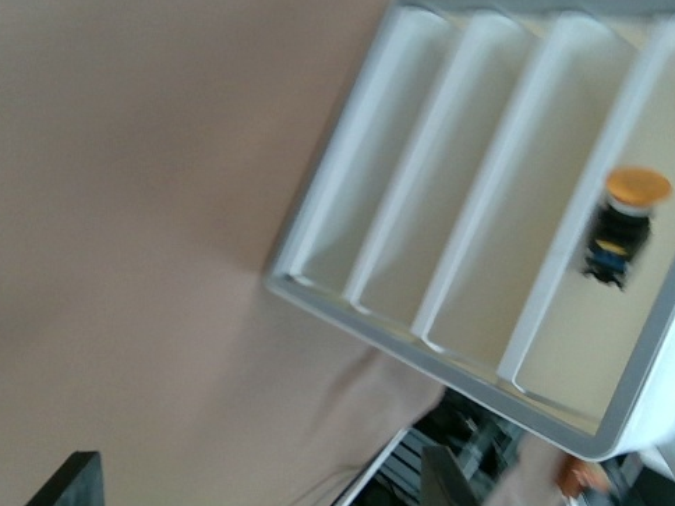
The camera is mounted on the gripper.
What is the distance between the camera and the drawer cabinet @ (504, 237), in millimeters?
approximately 384 millimeters
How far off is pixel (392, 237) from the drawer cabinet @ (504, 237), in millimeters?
approximately 85 millimeters
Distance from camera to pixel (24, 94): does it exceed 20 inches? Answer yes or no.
no
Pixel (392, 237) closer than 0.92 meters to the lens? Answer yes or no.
yes
